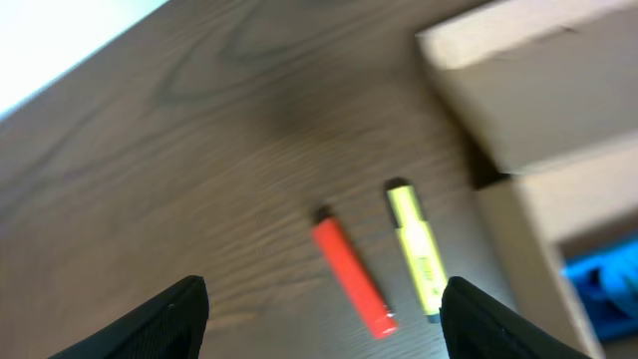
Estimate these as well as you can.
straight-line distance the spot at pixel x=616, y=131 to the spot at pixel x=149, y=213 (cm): 39.1
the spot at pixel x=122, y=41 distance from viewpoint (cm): 37.4
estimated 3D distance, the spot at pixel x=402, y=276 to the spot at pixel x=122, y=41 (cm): 40.2
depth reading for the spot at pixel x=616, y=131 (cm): 18.3
